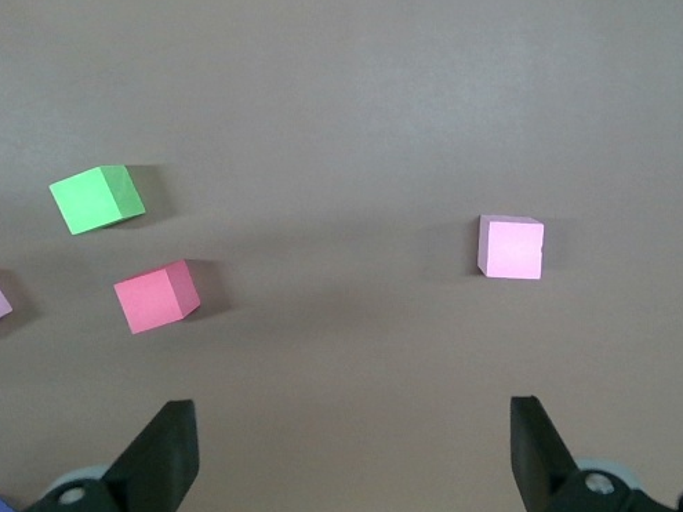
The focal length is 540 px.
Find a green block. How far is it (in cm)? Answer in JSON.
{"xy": [98, 198], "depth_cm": 56.6}
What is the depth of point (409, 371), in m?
0.657
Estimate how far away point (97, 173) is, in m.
0.563
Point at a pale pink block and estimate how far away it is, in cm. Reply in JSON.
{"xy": [512, 242], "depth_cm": 57.4}
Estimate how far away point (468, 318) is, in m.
0.649
